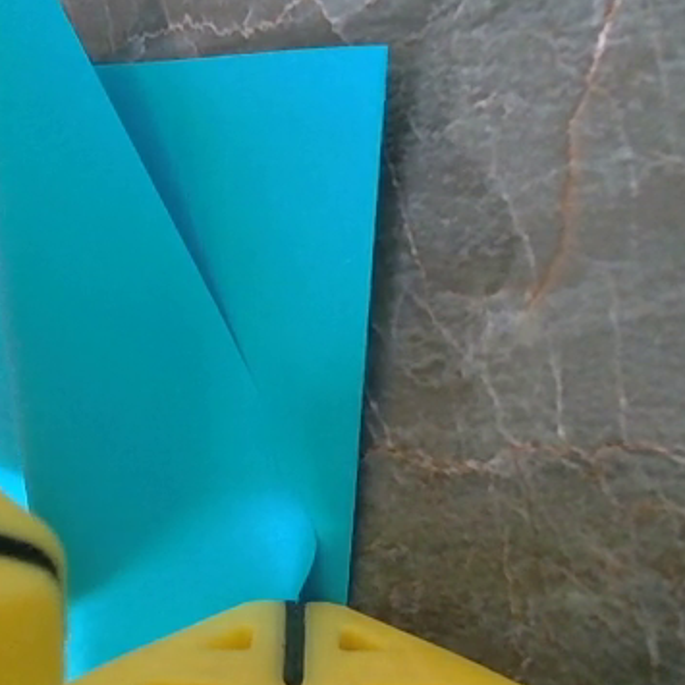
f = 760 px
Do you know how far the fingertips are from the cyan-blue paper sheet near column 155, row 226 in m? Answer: 0.055 m
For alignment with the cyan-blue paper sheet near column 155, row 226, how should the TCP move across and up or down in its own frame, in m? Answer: 0.019 m to the left / 0.046 m up
